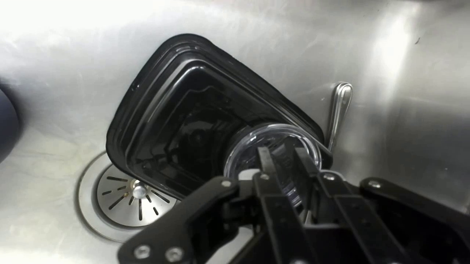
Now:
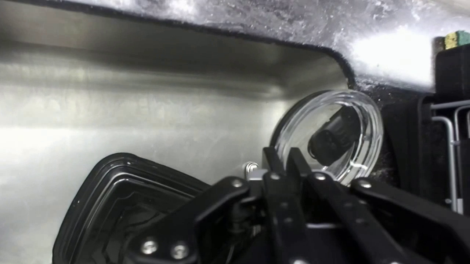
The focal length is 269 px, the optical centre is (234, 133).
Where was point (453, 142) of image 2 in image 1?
out of view
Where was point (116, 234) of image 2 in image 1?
[180, 133]
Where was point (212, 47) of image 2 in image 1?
out of view
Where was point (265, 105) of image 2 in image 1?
[385, 7]
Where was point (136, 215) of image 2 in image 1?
[205, 116]
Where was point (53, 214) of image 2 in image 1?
[111, 95]
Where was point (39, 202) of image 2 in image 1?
[96, 78]
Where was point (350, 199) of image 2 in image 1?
on the gripper
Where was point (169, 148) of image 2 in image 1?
[252, 42]
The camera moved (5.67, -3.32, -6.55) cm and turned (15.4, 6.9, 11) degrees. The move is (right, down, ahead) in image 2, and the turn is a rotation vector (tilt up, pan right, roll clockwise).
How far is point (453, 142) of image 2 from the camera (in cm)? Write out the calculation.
Same point in image 1: out of view, so can't triangulate
Depth by eye ≈ 24.5 cm
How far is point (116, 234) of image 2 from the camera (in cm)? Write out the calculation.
Same point in image 1: (180, 133)
Lens distortion: small
Without the rotation = (180, 133) rotated by (-15.4, -6.9, -11) degrees = (151, 223)
Shift in x = 151 - 116 = 35 px
Pixels from centre = 151 - 234 = -83 px
Depth = (focal length × move right - pixels from centre × move ahead) / shift = (269 × 5.67 - (-83) × (-6.55)) / 35 = (1525.23 - 543.65) / 35 = 981.58 / 35 = 28.0 cm
